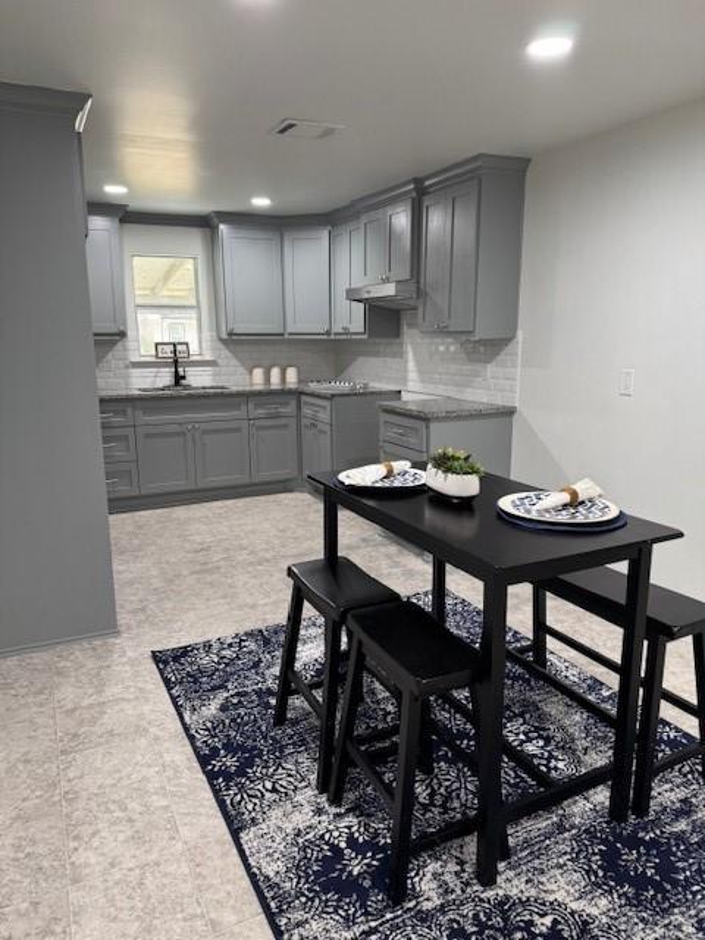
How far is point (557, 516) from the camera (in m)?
1.914
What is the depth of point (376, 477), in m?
2.289
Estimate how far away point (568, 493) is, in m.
1.946
